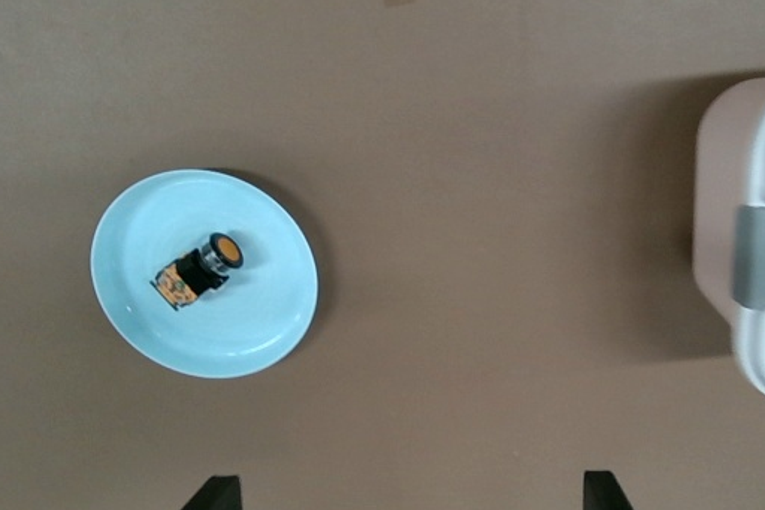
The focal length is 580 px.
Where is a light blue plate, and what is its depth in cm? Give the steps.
Position in the image: (241, 328)
Opposite edges: (91, 274), (316, 274)
Size in pixels = 316 - 91 = 225 px
Actual size ≈ 18.5 cm
Depth = focal length * actual size / size in pixels = 580 * 18.5 / 225 = 47.7 cm
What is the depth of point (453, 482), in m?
0.582
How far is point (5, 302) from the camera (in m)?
0.501
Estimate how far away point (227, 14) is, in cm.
43.3
